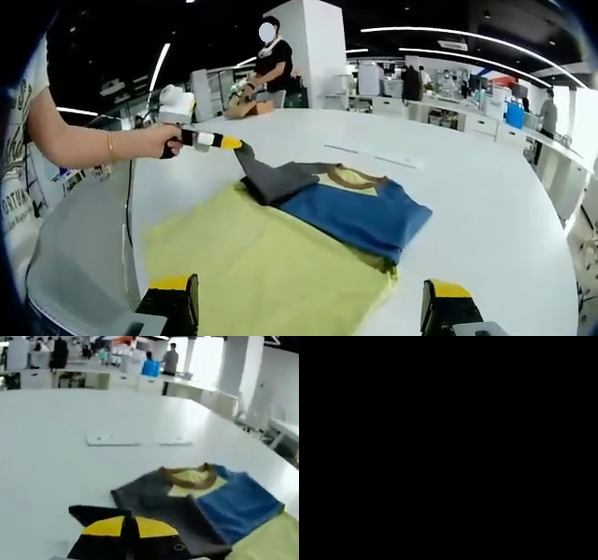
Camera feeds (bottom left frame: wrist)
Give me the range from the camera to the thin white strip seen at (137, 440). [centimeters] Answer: 43.7 centimeters
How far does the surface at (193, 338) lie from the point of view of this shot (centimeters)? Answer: 524.6 centimeters
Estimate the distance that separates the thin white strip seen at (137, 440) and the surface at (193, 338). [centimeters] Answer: 642.5 centimeters
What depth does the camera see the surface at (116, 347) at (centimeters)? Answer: 510.9 centimeters
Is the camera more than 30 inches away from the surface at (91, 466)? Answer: No
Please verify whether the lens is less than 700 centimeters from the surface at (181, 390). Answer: Yes
